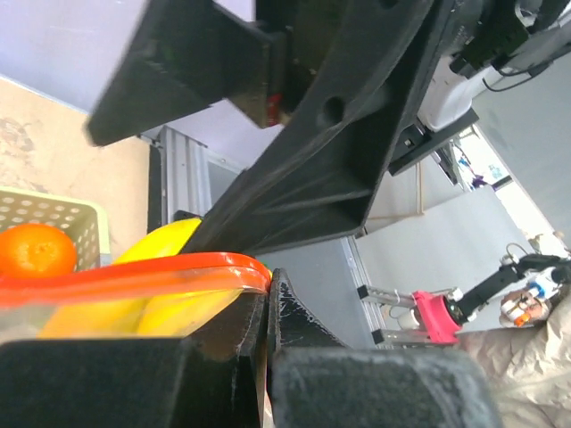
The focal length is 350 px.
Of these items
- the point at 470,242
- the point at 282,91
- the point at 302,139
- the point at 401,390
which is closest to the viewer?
the point at 401,390

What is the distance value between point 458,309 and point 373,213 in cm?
196.2

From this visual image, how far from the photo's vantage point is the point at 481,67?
20.8 cm

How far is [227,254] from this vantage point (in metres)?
0.117

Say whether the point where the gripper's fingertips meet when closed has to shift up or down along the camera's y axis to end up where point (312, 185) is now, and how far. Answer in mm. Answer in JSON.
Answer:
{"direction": "up", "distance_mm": 37}

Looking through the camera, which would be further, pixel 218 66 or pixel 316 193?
pixel 218 66

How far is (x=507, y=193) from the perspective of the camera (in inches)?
99.31

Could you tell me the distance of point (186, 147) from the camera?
69.4 centimetres

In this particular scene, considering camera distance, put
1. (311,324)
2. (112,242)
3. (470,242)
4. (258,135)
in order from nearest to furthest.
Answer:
(311,324) → (112,242) → (258,135) → (470,242)

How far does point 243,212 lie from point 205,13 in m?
0.110

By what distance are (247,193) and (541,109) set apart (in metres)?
3.067

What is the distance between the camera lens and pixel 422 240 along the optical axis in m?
2.523

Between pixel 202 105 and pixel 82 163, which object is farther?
pixel 82 163

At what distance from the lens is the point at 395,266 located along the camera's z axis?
8.413 feet

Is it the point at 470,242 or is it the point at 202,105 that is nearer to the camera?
the point at 202,105

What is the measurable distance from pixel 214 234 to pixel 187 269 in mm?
14

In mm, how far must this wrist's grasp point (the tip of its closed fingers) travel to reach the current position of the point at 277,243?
15

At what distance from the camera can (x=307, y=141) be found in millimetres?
106

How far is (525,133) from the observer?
8.261ft

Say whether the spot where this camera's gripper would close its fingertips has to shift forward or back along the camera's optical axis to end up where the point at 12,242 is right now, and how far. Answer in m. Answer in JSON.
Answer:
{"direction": "forward", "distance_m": 0.178}

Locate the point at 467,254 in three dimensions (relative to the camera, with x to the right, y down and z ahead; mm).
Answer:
(1184, 250, 2295)

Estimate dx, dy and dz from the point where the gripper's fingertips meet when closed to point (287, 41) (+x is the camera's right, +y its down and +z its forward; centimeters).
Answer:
(0.7, -10.5, 1.0)

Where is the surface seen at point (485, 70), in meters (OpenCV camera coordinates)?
(0.120, -0.090, 0.211)

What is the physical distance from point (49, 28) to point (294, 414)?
64.4 centimetres

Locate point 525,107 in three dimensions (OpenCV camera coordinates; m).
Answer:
(1.746, -0.815, 2.548)

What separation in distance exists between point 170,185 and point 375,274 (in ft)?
7.375

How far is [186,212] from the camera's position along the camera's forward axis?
59.5 centimetres
